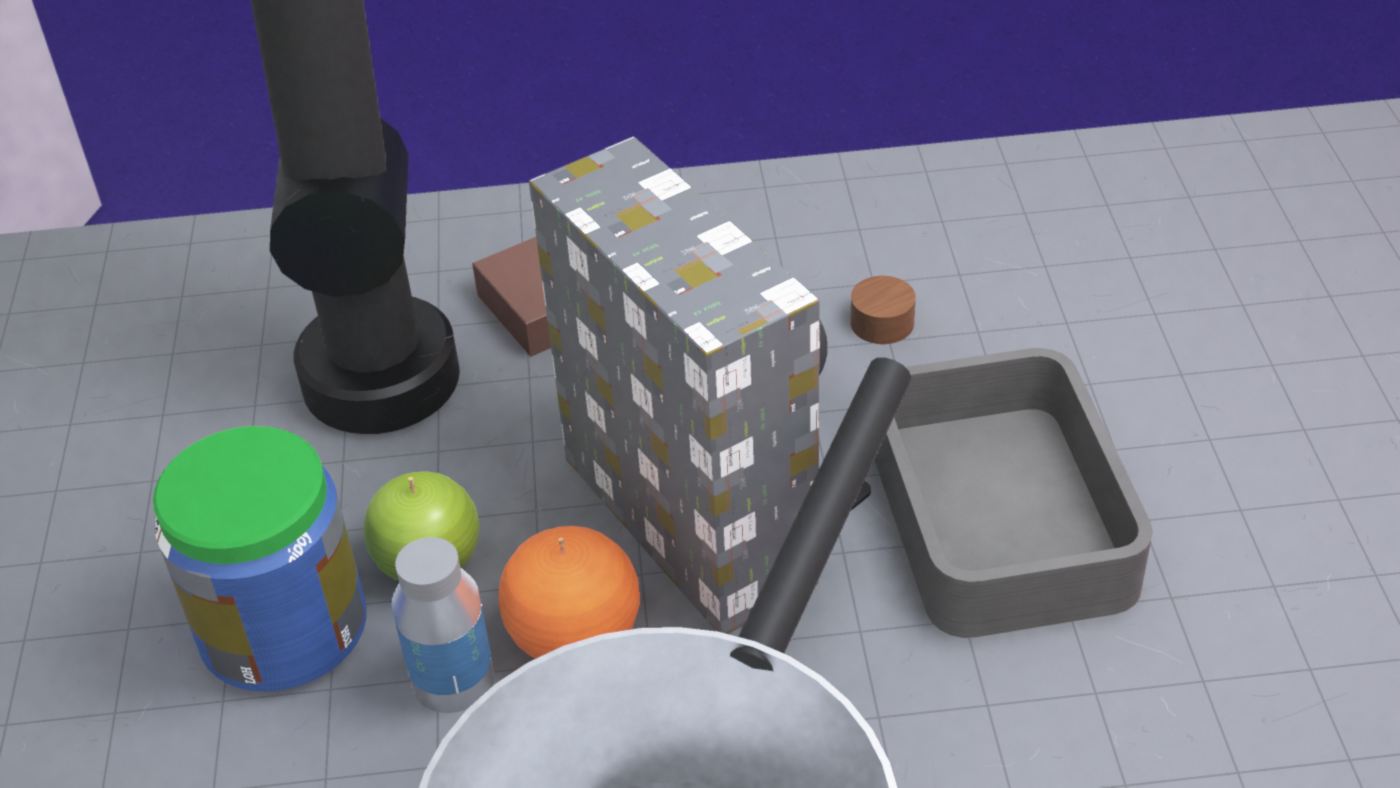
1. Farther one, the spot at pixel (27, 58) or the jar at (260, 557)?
The spot at pixel (27, 58).
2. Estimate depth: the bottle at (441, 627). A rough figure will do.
872 mm.
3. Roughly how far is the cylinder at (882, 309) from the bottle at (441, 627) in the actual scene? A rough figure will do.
362 mm.
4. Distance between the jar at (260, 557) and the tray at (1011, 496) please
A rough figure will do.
408 mm.
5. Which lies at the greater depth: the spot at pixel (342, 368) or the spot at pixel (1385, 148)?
The spot at pixel (1385, 148).
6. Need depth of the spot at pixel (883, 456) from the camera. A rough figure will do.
1003 mm.
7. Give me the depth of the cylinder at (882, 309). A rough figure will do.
1093 mm.
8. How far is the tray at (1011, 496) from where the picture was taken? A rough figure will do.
1003 mm.
